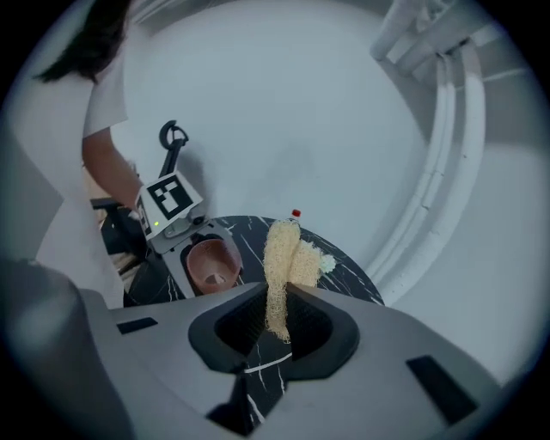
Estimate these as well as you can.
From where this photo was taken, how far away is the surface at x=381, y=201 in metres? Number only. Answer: 0.71
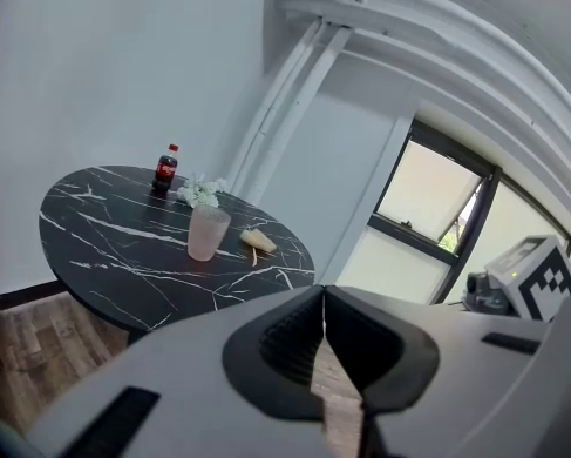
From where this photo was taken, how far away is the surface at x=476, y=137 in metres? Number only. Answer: 0.70
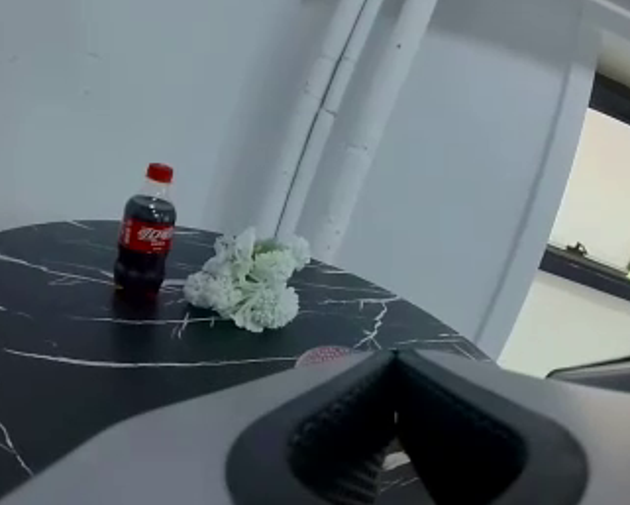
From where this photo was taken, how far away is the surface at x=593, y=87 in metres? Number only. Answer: 0.79
